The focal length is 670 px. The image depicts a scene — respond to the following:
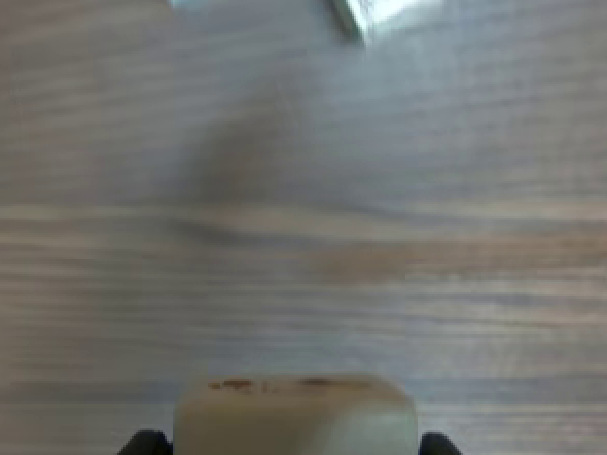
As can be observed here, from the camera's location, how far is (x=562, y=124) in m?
0.25

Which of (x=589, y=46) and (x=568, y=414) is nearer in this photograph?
(x=589, y=46)

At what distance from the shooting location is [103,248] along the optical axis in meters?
0.26

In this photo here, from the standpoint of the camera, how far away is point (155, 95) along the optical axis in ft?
0.81

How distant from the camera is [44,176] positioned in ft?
0.83

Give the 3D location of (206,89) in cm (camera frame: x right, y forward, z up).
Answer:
(-3.6, 24.7, 5.1)

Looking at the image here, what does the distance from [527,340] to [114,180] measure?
0.17 metres

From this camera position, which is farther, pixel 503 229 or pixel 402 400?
pixel 503 229

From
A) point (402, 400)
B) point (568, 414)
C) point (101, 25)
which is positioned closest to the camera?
point (402, 400)

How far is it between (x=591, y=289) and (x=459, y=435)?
78 mm

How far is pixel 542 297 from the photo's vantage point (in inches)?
10.33

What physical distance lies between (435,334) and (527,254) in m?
0.05

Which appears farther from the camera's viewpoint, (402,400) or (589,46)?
(589,46)

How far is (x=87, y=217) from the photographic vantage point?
0.26m

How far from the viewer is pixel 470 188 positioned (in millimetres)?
255

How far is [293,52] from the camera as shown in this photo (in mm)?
246

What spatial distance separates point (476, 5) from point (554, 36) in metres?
0.03

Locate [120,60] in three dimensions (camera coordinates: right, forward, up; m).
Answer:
(-0.068, 0.245, 0.062)

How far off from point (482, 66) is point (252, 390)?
192 millimetres

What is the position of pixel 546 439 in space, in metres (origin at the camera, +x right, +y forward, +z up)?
(0.098, 0.272, -0.086)

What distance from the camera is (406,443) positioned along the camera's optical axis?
0.272 ft

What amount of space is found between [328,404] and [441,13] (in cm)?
19.4

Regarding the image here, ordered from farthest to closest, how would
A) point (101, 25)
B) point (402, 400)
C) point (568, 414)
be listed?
point (568, 414), point (101, 25), point (402, 400)
